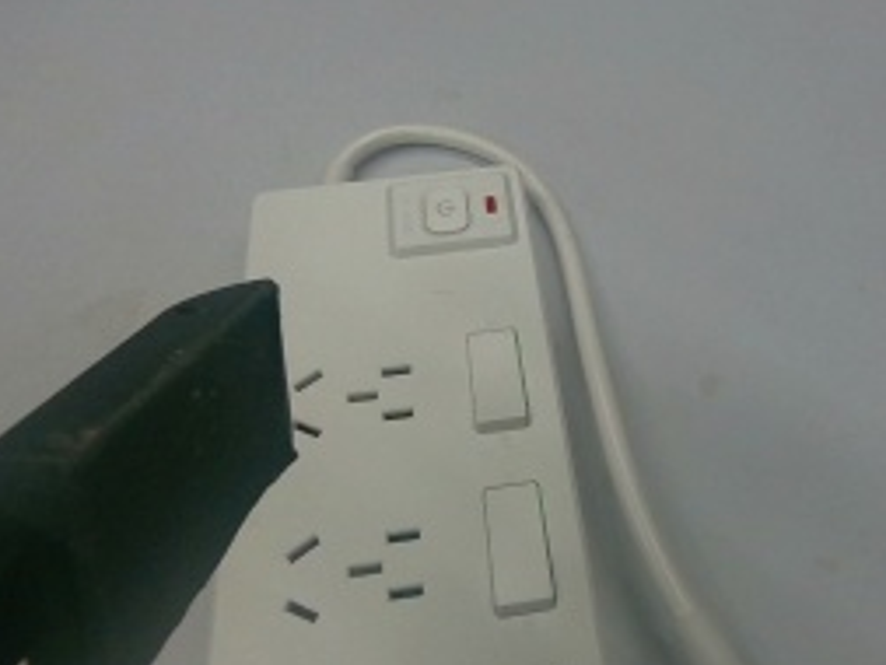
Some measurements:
How long is the switch @ (523, 593) in reality? Measure in mm. Number only. Answer: 28
How far off is the power strip from whoever took this picture? Measure in mm. Number only. Answer: 174
How far does the switch @ (523, 593) lie from the point of view of this shot? Measure in mm. Number only. Answer: 170
Please give distance of the power strip @ (407, 568) from the switch @ (523, 593). Measure in mm. Number only. Answer: 27
gripper aperture needed for the switch @ (523, 593)? Measure in mm. Number only. Answer: 13
